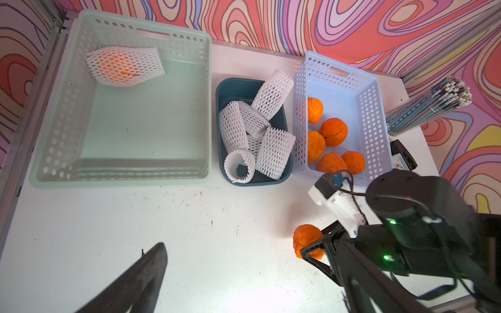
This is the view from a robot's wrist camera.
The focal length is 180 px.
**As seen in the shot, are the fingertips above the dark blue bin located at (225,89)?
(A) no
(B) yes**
A

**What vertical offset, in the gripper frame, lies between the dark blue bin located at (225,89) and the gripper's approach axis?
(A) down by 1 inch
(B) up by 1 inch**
B

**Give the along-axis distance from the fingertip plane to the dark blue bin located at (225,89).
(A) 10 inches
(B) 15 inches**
B

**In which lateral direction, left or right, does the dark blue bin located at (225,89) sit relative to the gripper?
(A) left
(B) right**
A

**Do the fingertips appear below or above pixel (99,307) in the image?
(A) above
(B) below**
A

